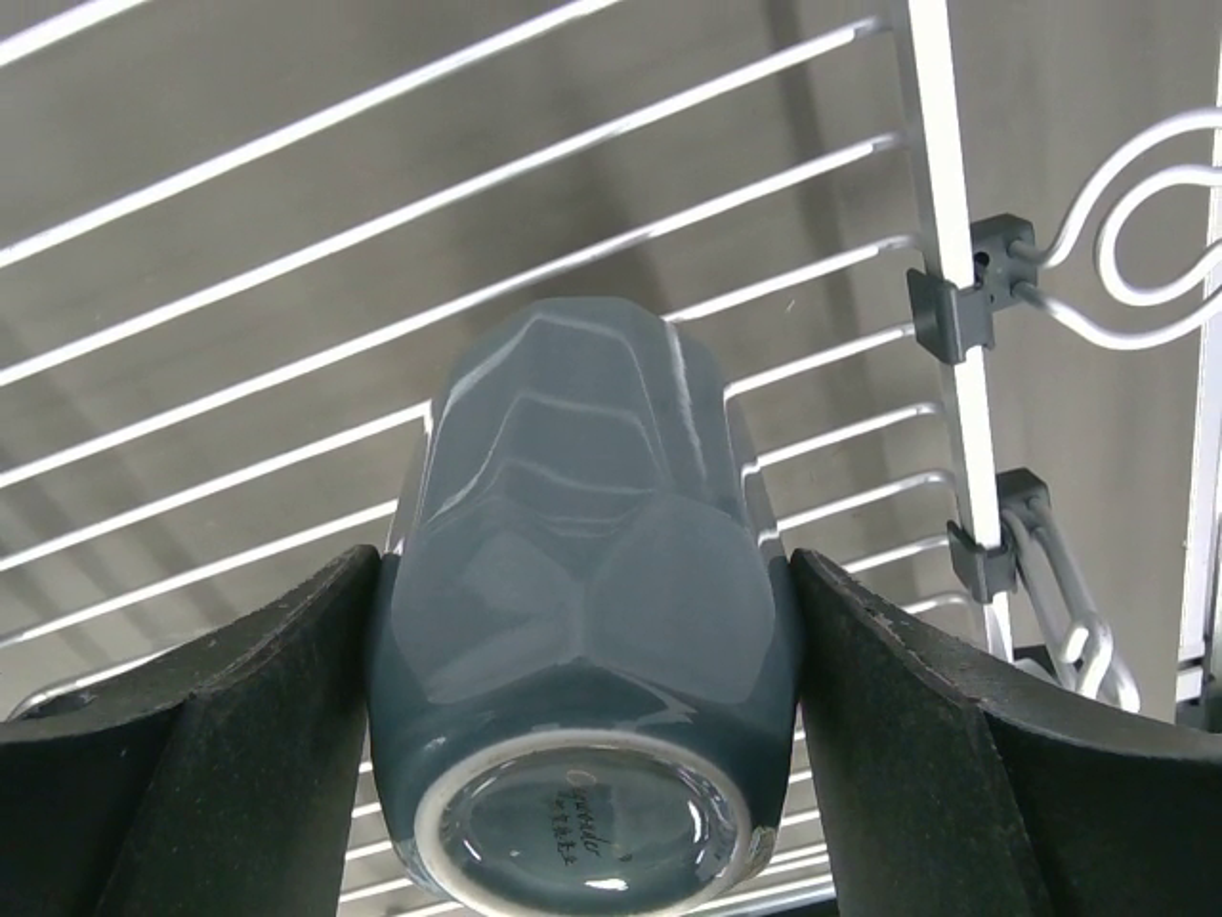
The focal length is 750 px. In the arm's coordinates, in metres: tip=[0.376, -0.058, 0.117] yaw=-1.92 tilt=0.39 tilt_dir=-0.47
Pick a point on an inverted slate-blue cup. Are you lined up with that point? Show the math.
Inverted slate-blue cup: at (573, 554)
Where the gripper would land: (592, 566)
Gap right in the image ≈ -0.004 m
Gap up in the image ≈ 0.022 m
Image right, in the arm's axes = (cos(yaw), sin(yaw)) = (cos(-1.92), sin(-1.92)) = (-0.342, -0.940)
Image up, in the arm's axes = (-sin(yaw), cos(yaw)) = (0.940, -0.342)
Move = gap right × image right + gap up × image up = -0.004 × (-0.342, -0.940) + 0.022 × (0.940, -0.342) = (0.022, -0.004) m
New position = tip + move = (0.376, -0.058) + (0.022, -0.004) = (0.398, -0.062) m
Length of the move = √(0.022² + (-0.004)²) = 0.022 m
Lined up (within 0.02 m)? 0.022 ≥ 0.02, so no
